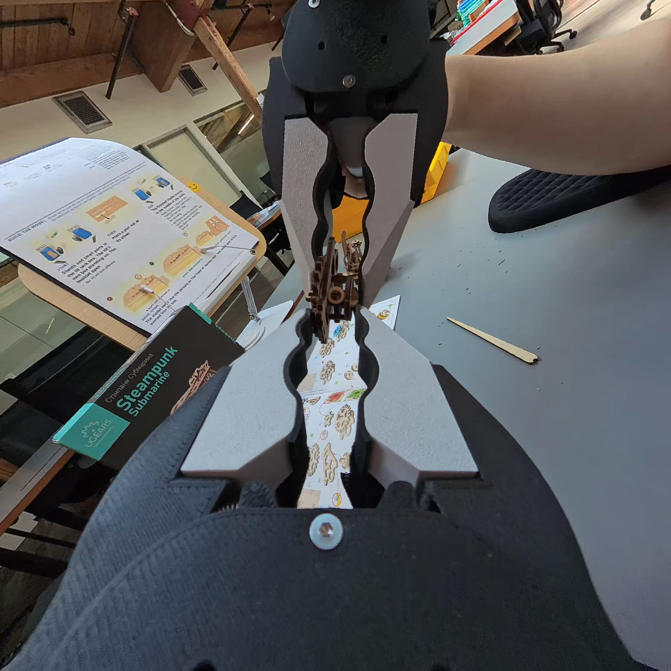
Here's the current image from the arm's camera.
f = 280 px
In the depth comparison of the grey worktop at (545, 291) and the spot at pixel (301, 20), the closer one is the spot at pixel (301, 20).
From the viewpoint of this photo, the spot at pixel (228, 68) is 387 cm away.
Seen from the camera, the wooden stick at (494, 342) lies at a depth of 25 cm.
From the lens, the open instruction sheet at (334, 398) is about 32 cm away.
From where the picture was taken, the little wooden assembly at (332, 291) is about 14 cm away.
The camera is separated from the spot at pixel (67, 45) by 333 cm.
